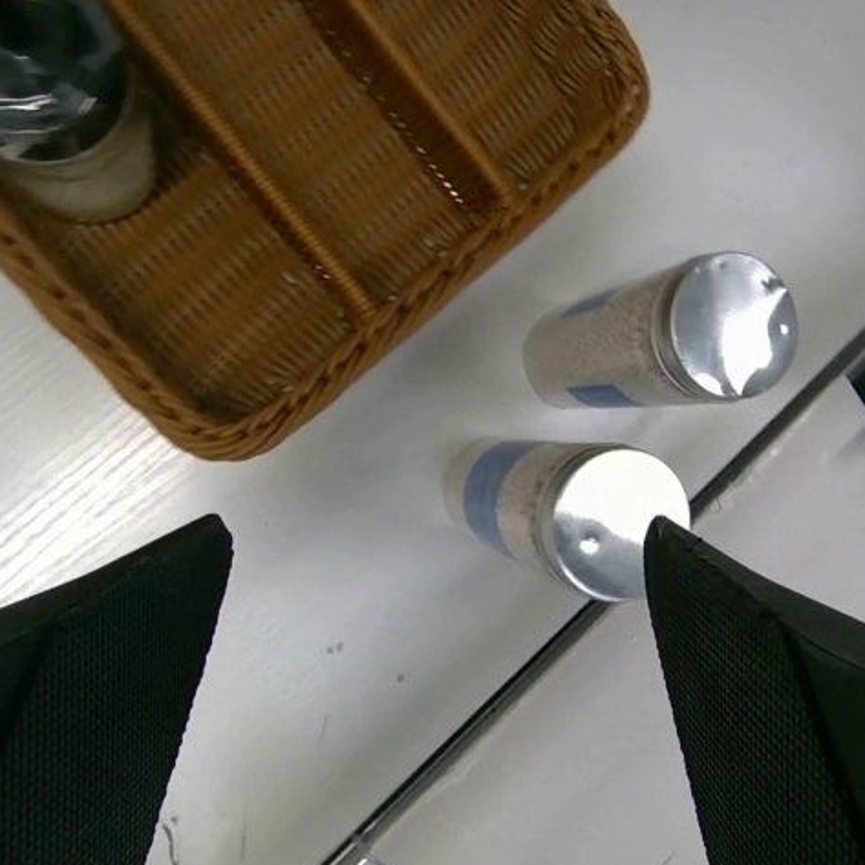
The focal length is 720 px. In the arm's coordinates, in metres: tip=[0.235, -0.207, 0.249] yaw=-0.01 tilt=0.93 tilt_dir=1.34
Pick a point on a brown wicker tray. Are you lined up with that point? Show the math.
Brown wicker tray: at (357, 150)
Going straight down, the gripper lands at: (320, 484)
Error right in the image ≈ 0.015 m
Error up in the image ≈ 0.173 m
Image right, in the arm's axes = (cos(yaw), sin(yaw)) = (cos(-0.01), sin(-0.01)) = (1.000, -0.010)
Image up, in the arm's axes = (-sin(yaw), cos(yaw)) = (0.010, 1.000)
Move = error right × image right + error up × image up = 0.015 × (1.000, -0.010) + 0.173 × (0.010, 1.000) = (0.017, 0.173) m
Goal = tip + move = (0.235, -0.207) + (0.017, 0.173) = (0.252, -0.034) m
Length of the move = √(0.017² + 0.173²) = 0.174 m
Lined up (within 0.02 m)? 0.174 ≥ 0.02, so no
